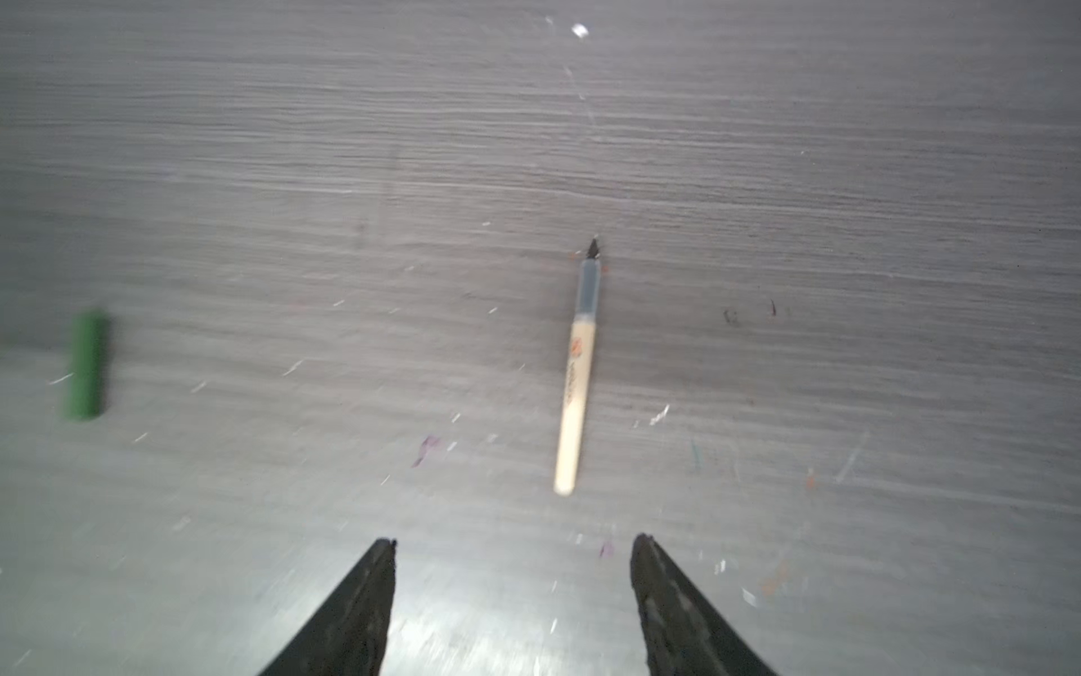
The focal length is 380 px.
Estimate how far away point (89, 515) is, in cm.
21.6
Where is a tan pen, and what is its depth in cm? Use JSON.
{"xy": [583, 329], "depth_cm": 19.1}
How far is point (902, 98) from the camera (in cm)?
20.4
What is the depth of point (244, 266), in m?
0.225
